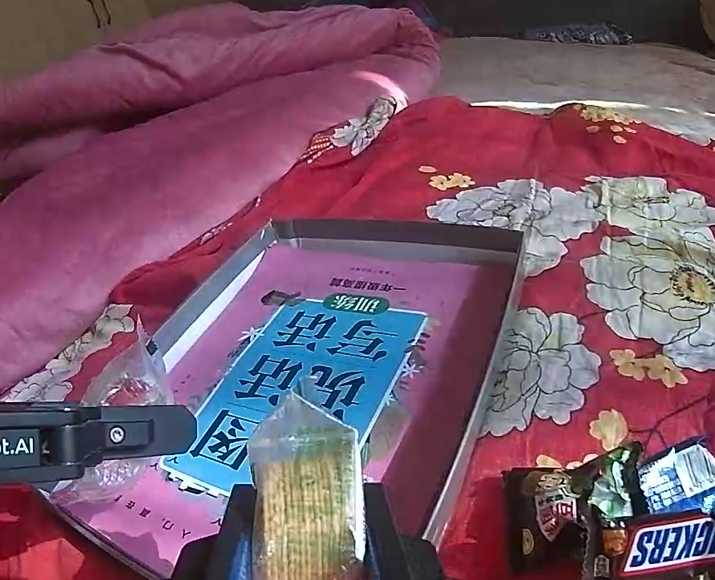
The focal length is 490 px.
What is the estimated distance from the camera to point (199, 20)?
85.8 cm

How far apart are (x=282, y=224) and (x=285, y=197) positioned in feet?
0.335

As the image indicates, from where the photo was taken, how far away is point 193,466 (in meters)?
0.261

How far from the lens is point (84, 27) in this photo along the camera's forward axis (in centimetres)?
210.5

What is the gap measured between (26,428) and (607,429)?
0.247 meters

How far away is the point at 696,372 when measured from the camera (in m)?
0.229

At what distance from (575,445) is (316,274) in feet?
0.799

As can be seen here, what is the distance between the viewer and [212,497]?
24.0cm

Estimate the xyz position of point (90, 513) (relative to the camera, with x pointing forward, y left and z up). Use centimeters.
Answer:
(23.7, 15.7, -12.7)

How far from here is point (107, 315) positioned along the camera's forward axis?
0.434 m

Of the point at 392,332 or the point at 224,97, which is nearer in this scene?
the point at 392,332

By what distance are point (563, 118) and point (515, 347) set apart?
1.520 feet

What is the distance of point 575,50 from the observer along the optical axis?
1283 millimetres

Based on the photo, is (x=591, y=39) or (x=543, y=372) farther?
(x=591, y=39)

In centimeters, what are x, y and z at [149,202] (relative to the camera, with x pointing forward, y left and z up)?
(48.0, 21.4, 9.8)

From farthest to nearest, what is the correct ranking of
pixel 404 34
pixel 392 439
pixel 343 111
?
pixel 404 34, pixel 343 111, pixel 392 439

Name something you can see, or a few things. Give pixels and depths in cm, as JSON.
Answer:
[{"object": "wrapped cracker pack", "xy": [309, 509], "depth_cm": 9.4}, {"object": "pink quilt", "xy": [156, 132], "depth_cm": 64.7}, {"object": "red flowered bedspread", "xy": [677, 260], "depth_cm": 32.4}]

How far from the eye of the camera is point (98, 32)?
218.3 centimetres
